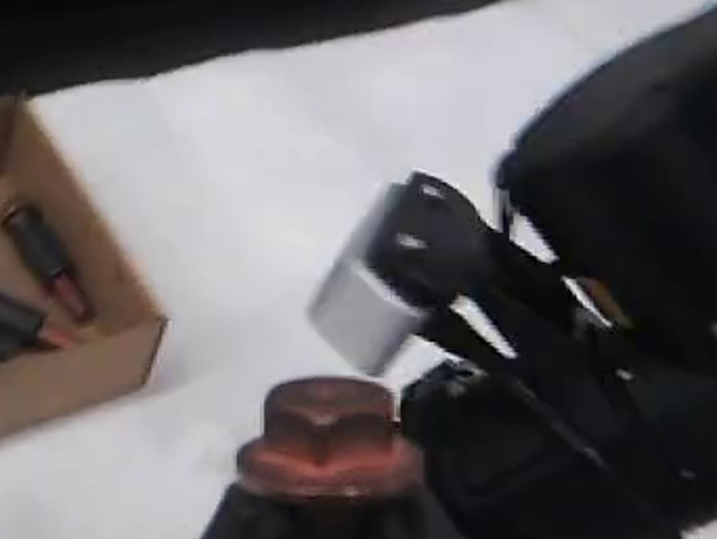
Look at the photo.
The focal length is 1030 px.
distance from the copper bolt at (326, 437) to the point at (149, 105) is roughly 58 cm
Between the point at (149, 105) and the copper bolt at (326, 437), the more distant from the lens is the point at (149, 105).
In the depth comparison of the point at (288, 84) and the point at (491, 265), the closer one is the point at (491, 265).
The distance from the camera to the point at (355, 45) is 77 cm.
Relative to the camera, the point at (650, 284) sits at a depth of 25 cm.
Relative to the camera, the point at (175, 445) sits at a depth of 48 cm.
